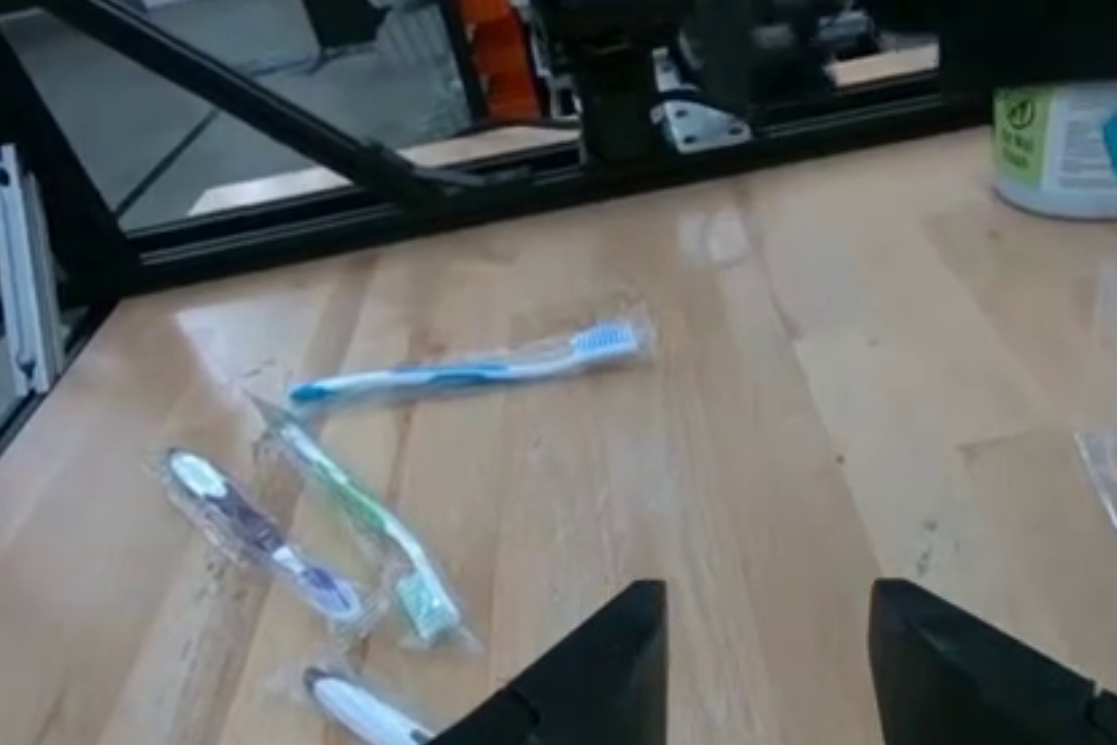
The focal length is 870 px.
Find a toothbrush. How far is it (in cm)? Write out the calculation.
Pixel: (611, 341)
Endpoints: (302, 405), (640, 337)
Apparent size = sqrt((640 - 302)^2 + (405 - 337)^2) = 345 px
Real size: about 17.9 cm
Distance from the camera = focal length * real size / apparent size = 870 * 17.9 / 345 = 45.1 cm
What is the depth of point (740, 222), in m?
0.53
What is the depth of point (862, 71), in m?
0.65
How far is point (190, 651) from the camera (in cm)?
32.8
